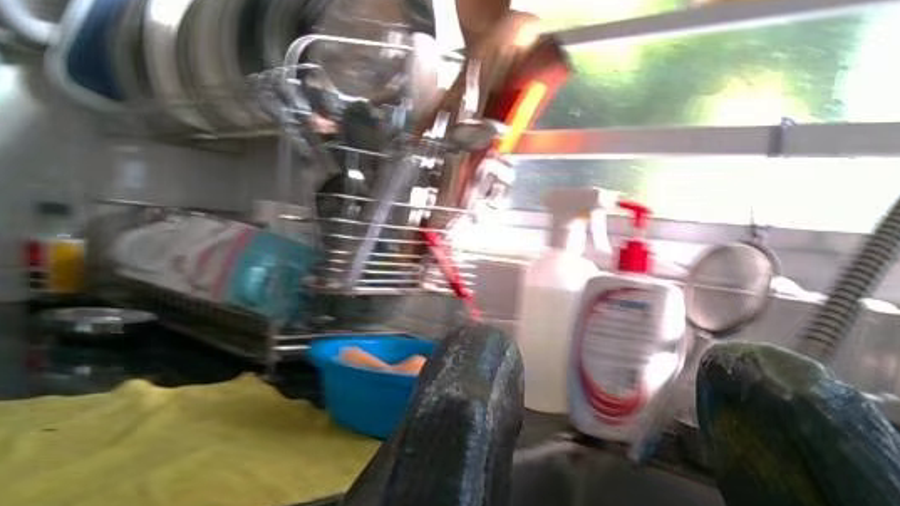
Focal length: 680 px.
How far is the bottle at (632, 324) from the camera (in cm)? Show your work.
Physical size ≈ 15.3 cm
Opposite edges: (605, 439), (649, 252)
Size in pixels = √((649 − 605)² + (439 − 252)²) = 192 px
Distance from the camera = focal length × physical size / size in pixels = 680 × 15.3 / 192 = 54.2 cm
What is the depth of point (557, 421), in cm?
56.4
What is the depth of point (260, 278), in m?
0.610
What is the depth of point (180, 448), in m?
0.412
